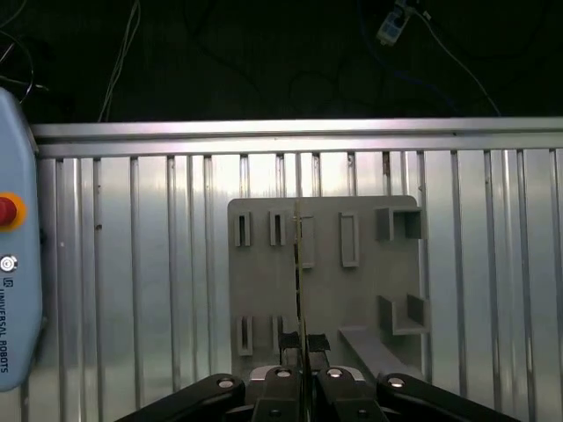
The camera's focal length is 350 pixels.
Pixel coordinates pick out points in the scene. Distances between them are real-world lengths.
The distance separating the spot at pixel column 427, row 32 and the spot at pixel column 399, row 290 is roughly 122.5 cm.
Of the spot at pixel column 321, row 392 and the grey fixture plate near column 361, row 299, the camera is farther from the grey fixture plate near column 361, row 299.
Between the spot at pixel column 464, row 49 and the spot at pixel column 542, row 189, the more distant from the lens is the spot at pixel column 464, row 49.
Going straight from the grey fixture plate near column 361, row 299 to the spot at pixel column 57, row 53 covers 136.0 cm.
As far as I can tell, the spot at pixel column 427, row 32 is 125.8 cm from the camera.
